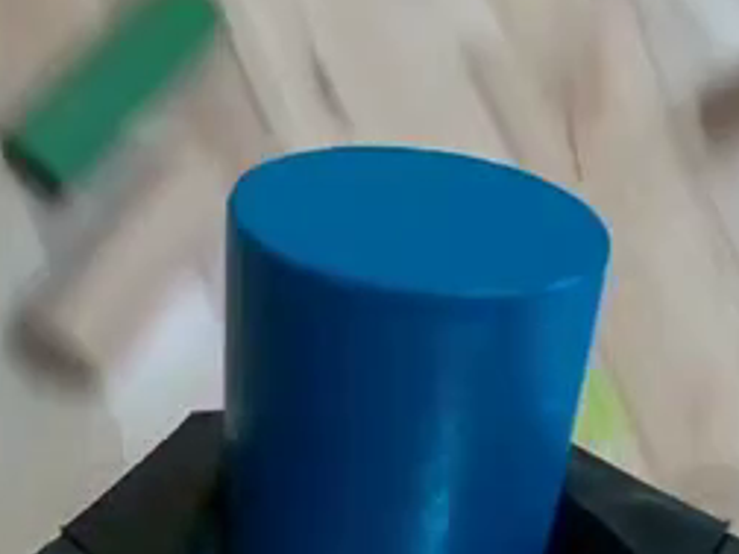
The upright blue cylinder at pixel (409,449) sits 7.2 cm from the camera.
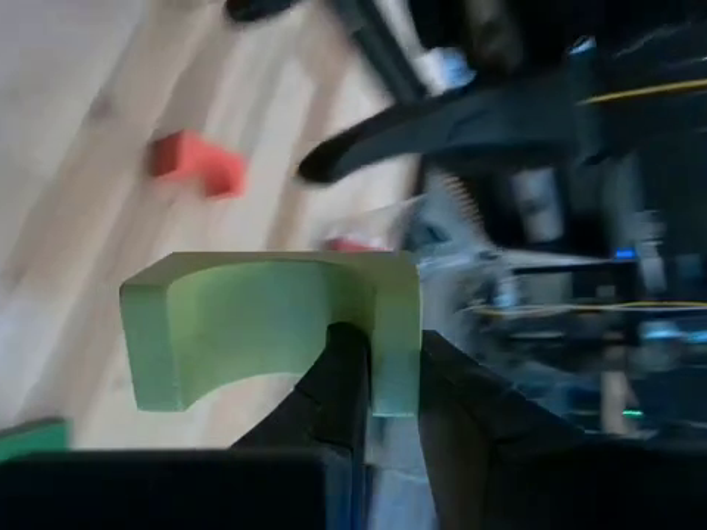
The light green arch block at pixel (261,327) sits 12.5 cm from the camera.
